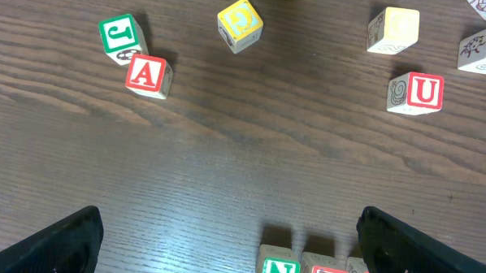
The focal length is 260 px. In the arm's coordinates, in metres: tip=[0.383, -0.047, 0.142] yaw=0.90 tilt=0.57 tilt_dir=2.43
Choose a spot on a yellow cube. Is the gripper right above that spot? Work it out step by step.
Yellow cube: at (394, 26)
Going straight down, the gripper lands at: (222, 183)
Gap right in the picture ≈ 0.148 m
Gap up in the picture ≈ 0.137 m
Picture right, in the arm's axes = (cos(yaw), sin(yaw)) = (cos(0.90), sin(0.90)) = (0.622, 0.783)
Picture up, in the arm's axes = (-sin(yaw), cos(yaw)) = (-0.783, 0.622)
Move = gap right · picture right + gap up · picture up = 0.148 · (0.622, 0.783) + 0.137 · (-0.783, 0.622) = (-0.015, 0.201) m
Target = tip + move = (0.383, -0.047) + (-0.015, 0.201) = (0.368, 0.154) m
Length of the move = √((-0.015)² + 0.201²) = 0.202 m
Lined up (within 0.02 m)? 0.202 ≥ 0.02, so no
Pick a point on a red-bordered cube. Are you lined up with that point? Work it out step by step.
Red-bordered cube: at (150, 72)
Going straight down, the gripper lands at: (222, 183)
Gap right in the picture ≈ -0.061 m
Gap up in the picture ≈ 0.095 m
Picture right, in the arm's axes = (cos(yaw), sin(yaw)) = (cos(0.90), sin(0.90)) = (0.622, 0.783)
Picture up, in the arm's axes = (-sin(yaw), cos(yaw)) = (-0.783, 0.622)
Move = gap right · picture right + gap up · picture up = -0.061 · (0.622, 0.783) + 0.095 · (-0.783, 0.622) = (-0.112, 0.011) m
Target = tip + move = (0.383, -0.047) + (-0.112, 0.011) = (0.271, -0.036) m
Length of the move = √((-0.112)² + 0.011²) = 0.113 m
Lined up (within 0.02 m)? 0.113 ≥ 0.02, so no
